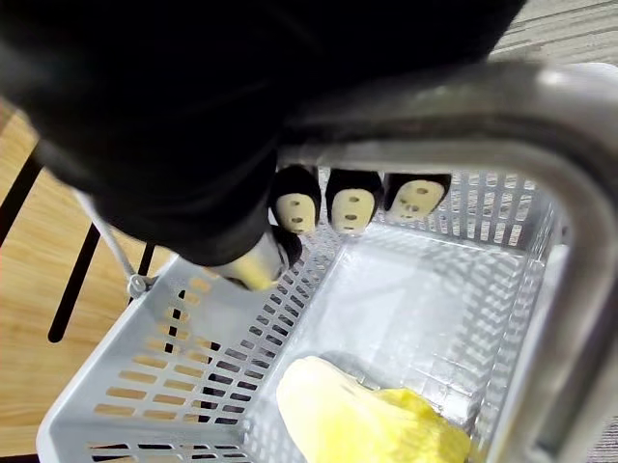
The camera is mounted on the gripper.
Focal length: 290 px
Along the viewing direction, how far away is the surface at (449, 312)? 0.301 m
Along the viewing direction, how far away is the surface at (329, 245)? 0.375 m
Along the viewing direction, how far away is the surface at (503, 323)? 0.275 m
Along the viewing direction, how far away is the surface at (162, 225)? 0.069 m
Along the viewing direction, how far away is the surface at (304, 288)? 0.361 m
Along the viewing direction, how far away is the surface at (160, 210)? 0.064 m
